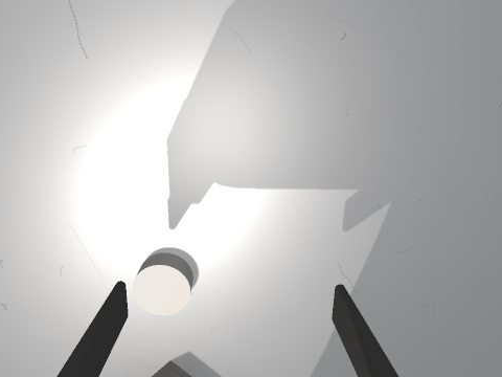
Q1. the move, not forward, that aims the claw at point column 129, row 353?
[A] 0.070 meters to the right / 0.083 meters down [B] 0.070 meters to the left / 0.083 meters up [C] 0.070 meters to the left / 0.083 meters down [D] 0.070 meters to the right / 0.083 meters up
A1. [C] 0.070 meters to the left / 0.083 meters down

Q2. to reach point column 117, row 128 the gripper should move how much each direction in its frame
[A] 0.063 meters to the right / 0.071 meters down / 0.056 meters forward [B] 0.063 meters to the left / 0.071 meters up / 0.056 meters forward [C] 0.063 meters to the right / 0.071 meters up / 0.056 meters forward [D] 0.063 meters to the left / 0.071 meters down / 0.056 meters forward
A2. [B] 0.063 meters to the left / 0.071 meters up / 0.056 meters forward

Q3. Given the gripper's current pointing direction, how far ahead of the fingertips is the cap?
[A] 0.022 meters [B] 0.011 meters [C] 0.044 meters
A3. [C] 0.044 meters

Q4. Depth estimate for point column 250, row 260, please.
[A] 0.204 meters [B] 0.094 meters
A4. [A] 0.204 meters

